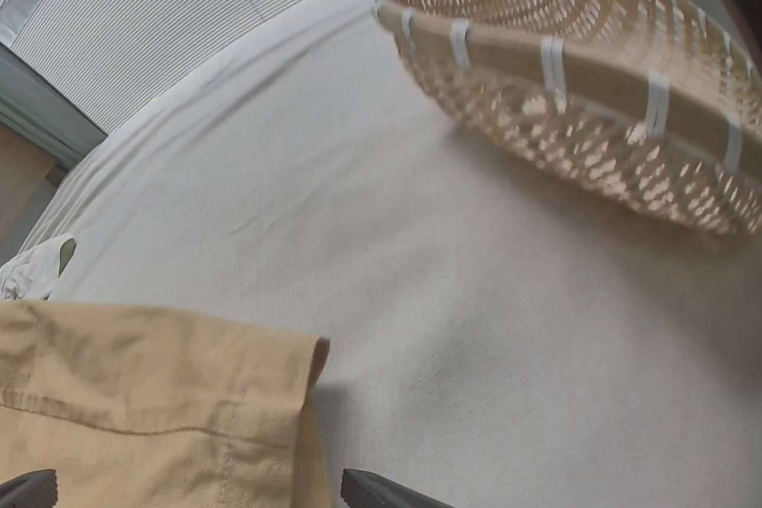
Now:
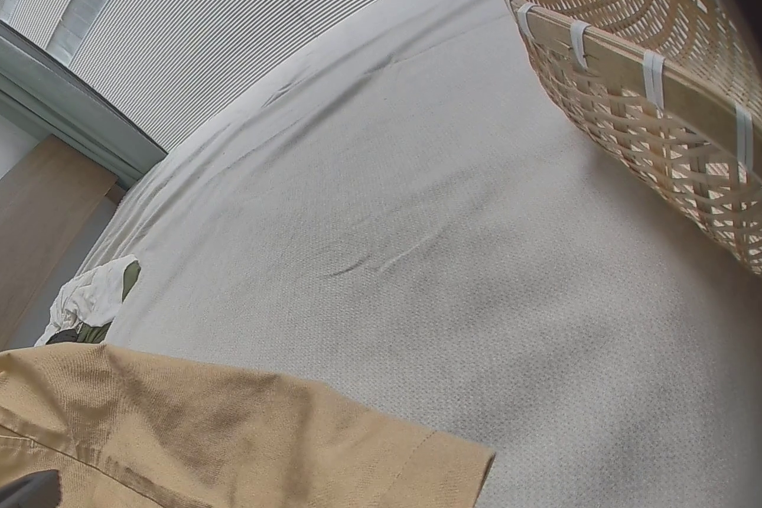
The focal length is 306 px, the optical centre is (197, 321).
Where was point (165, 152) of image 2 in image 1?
[105, 134]
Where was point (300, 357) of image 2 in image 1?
[199, 301]
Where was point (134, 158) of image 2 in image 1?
[74, 140]
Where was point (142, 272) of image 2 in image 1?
[77, 248]
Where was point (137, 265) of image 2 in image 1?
[73, 242]
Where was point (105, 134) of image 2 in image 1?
[45, 116]
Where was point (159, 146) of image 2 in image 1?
[100, 129]
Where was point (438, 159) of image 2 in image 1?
[323, 136]
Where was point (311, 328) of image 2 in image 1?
[208, 277]
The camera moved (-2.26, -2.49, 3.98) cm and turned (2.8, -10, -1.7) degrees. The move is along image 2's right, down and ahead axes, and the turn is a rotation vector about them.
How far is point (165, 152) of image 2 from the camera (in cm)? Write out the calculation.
Match in image 1: (105, 134)
Lens distortion: too large to triangulate
Depth ≈ 126.3 cm
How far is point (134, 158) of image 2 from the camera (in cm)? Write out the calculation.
Match in image 1: (74, 140)
Lens distortion: too large to triangulate
Depth ≈ 125.3 cm
